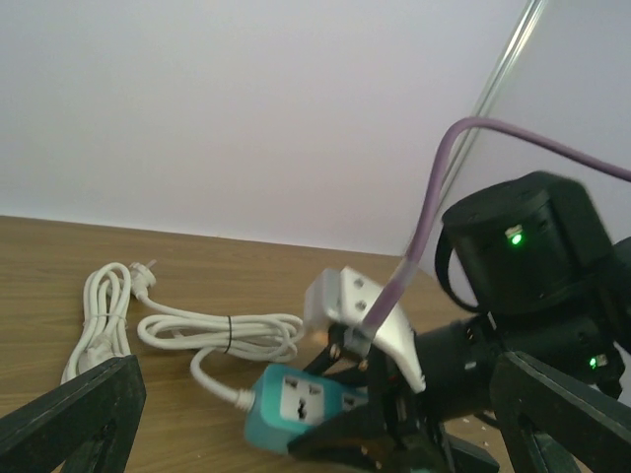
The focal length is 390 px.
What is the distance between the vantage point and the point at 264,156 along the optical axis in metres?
0.67

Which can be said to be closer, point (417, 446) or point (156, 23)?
point (417, 446)

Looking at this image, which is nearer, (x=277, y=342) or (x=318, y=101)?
(x=277, y=342)

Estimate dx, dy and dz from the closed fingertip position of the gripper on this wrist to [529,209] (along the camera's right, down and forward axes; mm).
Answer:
(106, -50, 95)

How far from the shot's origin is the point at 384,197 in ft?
2.89

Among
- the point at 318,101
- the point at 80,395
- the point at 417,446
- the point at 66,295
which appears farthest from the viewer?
the point at 318,101

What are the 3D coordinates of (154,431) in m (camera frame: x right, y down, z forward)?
(-0.123, 0.147, 0.296)

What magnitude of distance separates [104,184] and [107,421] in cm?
55.2

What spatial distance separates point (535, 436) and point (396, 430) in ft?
0.51

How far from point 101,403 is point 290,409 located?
0.690 feet

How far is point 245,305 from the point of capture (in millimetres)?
504

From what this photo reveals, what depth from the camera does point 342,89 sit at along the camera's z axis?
688mm

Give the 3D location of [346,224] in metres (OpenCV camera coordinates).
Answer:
(0.072, -0.037, 0.855)

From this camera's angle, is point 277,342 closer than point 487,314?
No

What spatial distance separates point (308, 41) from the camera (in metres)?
0.61

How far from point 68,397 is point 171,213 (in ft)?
1.93

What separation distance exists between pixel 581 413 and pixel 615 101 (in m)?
0.85

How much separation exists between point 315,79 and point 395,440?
1.895 ft

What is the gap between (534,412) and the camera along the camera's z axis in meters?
0.08

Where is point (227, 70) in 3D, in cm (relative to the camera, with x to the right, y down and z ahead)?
(-12.8, -25.1, 56.6)

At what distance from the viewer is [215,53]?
0.55m

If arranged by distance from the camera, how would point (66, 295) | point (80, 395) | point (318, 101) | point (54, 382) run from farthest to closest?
point (318, 101) → point (66, 295) → point (54, 382) → point (80, 395)

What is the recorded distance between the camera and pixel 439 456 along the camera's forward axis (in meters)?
0.22

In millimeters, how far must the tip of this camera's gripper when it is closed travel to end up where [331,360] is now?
197

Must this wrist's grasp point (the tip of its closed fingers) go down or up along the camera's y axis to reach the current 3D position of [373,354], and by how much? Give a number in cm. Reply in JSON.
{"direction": "down", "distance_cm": 4.1}

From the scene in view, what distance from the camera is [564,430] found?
67 millimetres

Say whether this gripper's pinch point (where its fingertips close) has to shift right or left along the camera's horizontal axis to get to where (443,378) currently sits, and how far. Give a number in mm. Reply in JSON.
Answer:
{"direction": "right", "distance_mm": 76}
